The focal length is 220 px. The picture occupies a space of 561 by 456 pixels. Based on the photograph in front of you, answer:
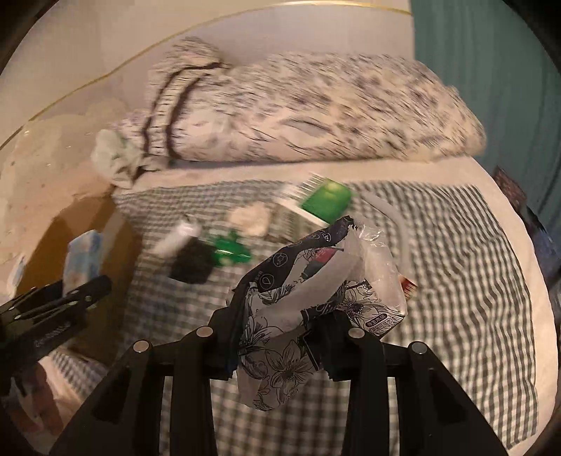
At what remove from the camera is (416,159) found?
0.47m

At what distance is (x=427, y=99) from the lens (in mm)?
428

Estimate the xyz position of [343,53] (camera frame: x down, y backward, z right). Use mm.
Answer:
(-637, -535, 220)

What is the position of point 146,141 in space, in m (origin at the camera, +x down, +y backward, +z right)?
(-0.273, -0.495, -0.390)

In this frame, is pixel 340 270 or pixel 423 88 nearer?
pixel 340 270

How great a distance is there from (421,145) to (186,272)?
1.969 ft

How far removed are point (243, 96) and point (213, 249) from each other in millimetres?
394

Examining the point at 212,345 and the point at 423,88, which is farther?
the point at 423,88

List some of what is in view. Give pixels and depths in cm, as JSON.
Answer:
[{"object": "floral plastic packet", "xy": [315, 298], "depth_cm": 9.0}]

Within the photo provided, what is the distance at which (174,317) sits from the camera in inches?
11.16

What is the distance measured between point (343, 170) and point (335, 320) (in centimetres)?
46.1

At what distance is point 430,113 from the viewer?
1.415 feet

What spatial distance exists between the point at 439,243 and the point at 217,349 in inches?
14.77

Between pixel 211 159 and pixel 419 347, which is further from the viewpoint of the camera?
pixel 211 159

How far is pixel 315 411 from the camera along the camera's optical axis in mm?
182

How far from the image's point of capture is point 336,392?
19.5 cm

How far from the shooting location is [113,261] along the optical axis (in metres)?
0.29

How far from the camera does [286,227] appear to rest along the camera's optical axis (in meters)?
0.33
